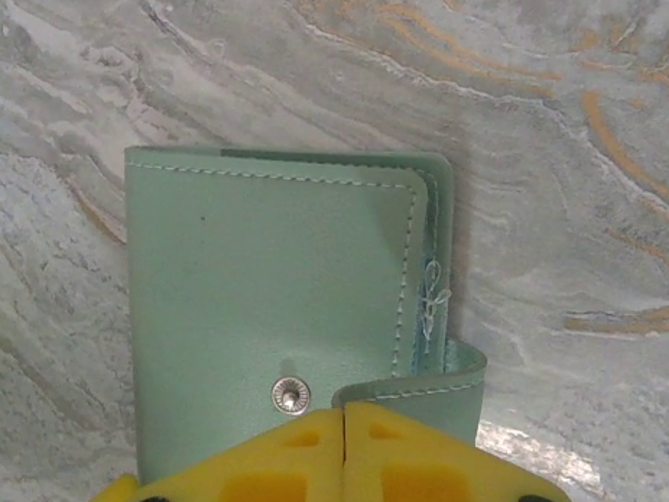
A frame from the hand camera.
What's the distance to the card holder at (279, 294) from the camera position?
12.4 cm

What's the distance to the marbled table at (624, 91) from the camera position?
11.5 cm

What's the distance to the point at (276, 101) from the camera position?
13.7 cm

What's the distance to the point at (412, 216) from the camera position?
11.5 cm

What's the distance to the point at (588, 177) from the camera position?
12.0 cm

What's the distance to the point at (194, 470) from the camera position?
7.2 cm

